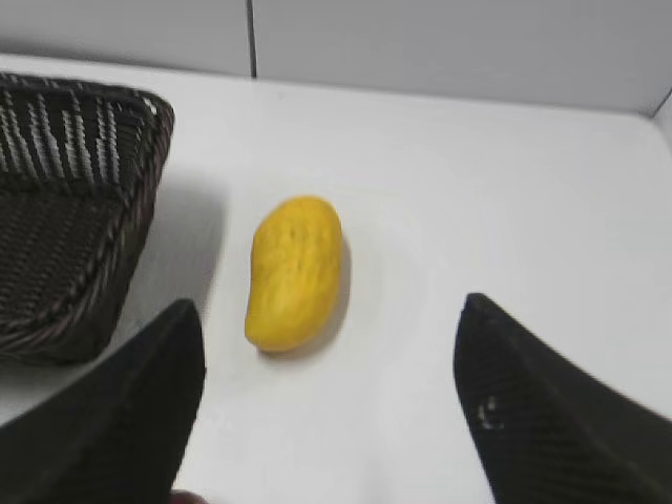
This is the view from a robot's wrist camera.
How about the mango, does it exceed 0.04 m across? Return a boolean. true
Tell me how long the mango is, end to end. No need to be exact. 0.11 m
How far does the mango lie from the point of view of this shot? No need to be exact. 0.32 m
